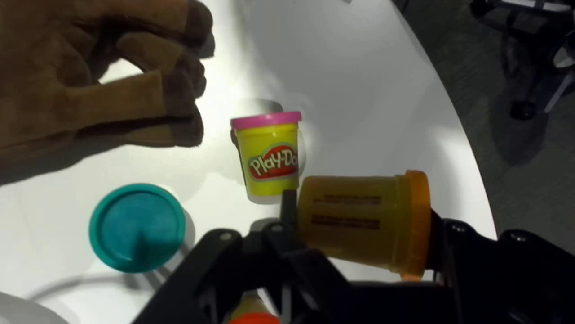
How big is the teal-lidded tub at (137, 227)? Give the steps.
Real size ≈ 5.0 cm
Edge pixels: (137, 183), (137, 272)
Size in pixels = 272 - 183 = 89 px
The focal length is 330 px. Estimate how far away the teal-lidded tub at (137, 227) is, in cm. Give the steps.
Distance from the camera = focal length × real size / size in pixels = 330 × 5.0 / 89 = 18.5 cm
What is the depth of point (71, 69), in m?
0.191
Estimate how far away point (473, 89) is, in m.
1.204
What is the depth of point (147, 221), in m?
0.194
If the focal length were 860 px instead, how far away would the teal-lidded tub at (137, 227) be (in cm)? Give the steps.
Distance from the camera = focal length × real size / size in pixels = 860 × 5.0 / 89 = 48.3 cm
